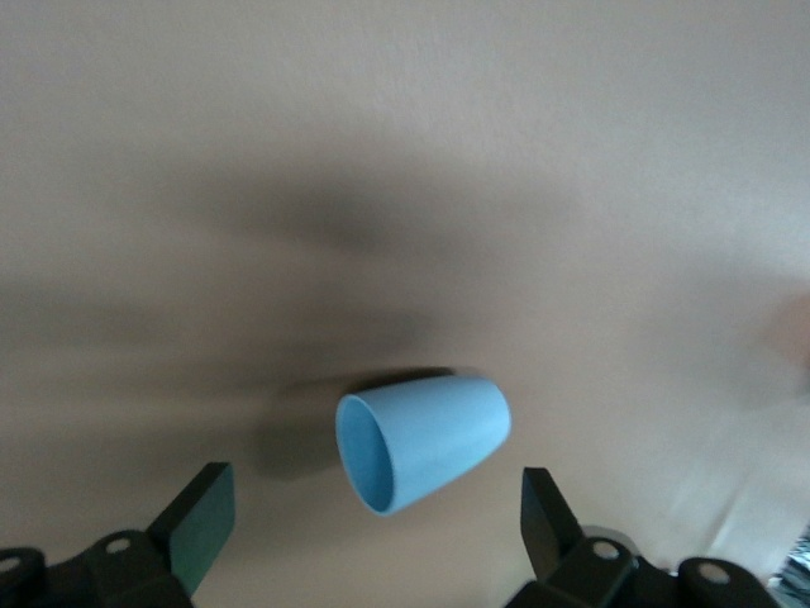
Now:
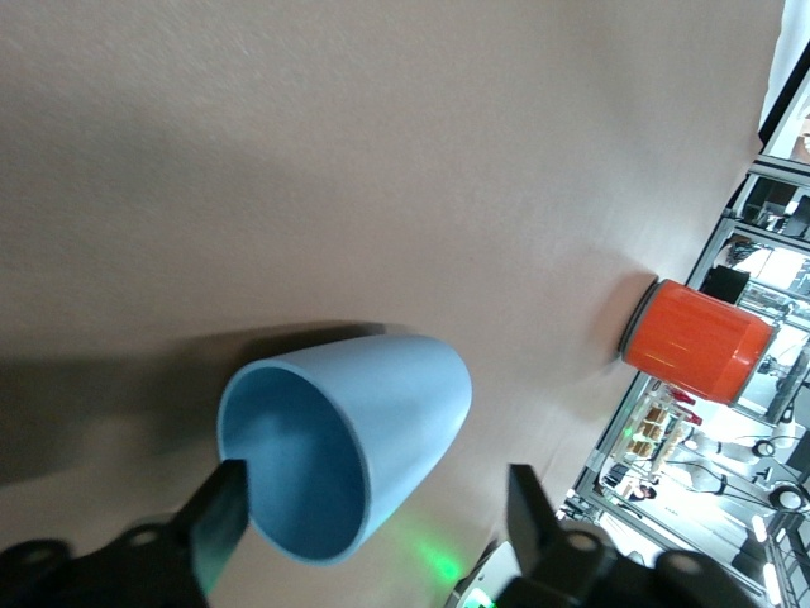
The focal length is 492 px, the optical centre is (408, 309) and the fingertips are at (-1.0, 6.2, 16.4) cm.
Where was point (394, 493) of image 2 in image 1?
[421, 484]
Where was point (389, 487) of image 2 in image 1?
[415, 479]
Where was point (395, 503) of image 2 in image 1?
[422, 492]
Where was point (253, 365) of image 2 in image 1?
[346, 397]
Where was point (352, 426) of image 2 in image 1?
[385, 438]
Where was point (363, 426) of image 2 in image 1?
[395, 438]
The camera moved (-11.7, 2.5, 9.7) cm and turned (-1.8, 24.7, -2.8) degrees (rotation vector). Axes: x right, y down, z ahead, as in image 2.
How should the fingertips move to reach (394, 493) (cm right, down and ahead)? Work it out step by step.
Same point in image 1: (421, 484)
Lens distortion: small
Without the rotation = (421, 484) rotated by (1.8, -24.7, 2.8) degrees = (189, 477)
Shift in x = 189 - 394 = -205 px
Pixels from centre = 189 - 408 = -219 px
Depth = (focal length * move right - pixels from centre * move ahead) / shift = (492 * (-11.7) - (-219) * 9.7) / (-205) = (-5756.4 - (-2124.3)) / (-205) = -3632.1 / (-205) = 17.7 cm
Right of the camera = (x - centre x) * depth / focal length = (394 - 408) * 17.7 / 492 = -0.5 cm
Down from the camera = (y - centre y) * depth / focal length = (493 - 309) * 17.7 / 492 = 6.6 cm
From the fingertips = (right, down, depth) - fingertips = (-0.5, 6.6, 17.7) - (-1.0, 6.2, 16.4) = (0.5, 0.4, 1.3) cm
If I closed now, would that point be between the fingertips? maybe
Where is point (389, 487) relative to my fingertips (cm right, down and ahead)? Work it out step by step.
Same point in image 1: (415, 479)
Lens distortion: small
Without the rotation = (415, 479) rotated by (1.8, -24.7, 2.8) degrees = (182, 472)
Shift in x = 182 - 389 = -207 px
Pixels from centre = 182 - 408 = -226 px
Depth = (focal length * move right - pixels from centre * move ahead) / shift = (492 * (-11.7) - (-226) * 9.7) / (-207) = (-5756.4 - (-2192.2)) / (-207) = -3564.2 / (-207) = 17.2 cm
Right of the camera = (x - centre x) * depth / focal length = (389 - 408) * 17.2 / 492 = -0.7 cm
Down from the camera = (y - centre y) * depth / focal length = (487 - 309) * 17.2 / 492 = 6.2 cm
From the fingertips = (right, down, depth) - fingertips = (-0.7, 6.2, 17.2) - (-1.0, 6.2, 16.4) = (0.3, 0.0, 0.8) cm
If I closed now, would that point be between the fingertips? maybe
